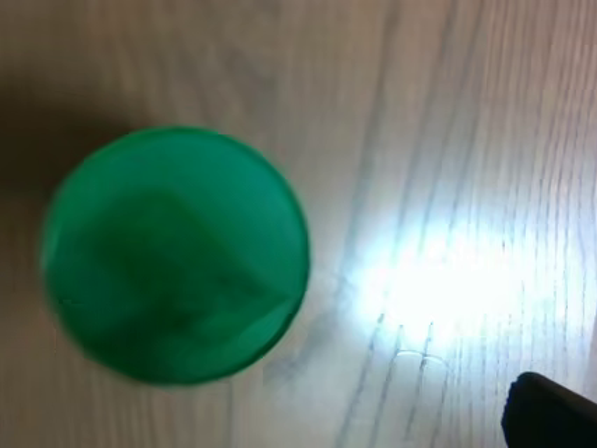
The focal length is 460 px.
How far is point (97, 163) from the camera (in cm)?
10.1
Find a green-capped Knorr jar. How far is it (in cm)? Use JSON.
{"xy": [176, 240], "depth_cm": 10.8}
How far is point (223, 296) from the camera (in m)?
0.11
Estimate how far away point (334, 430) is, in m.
0.22
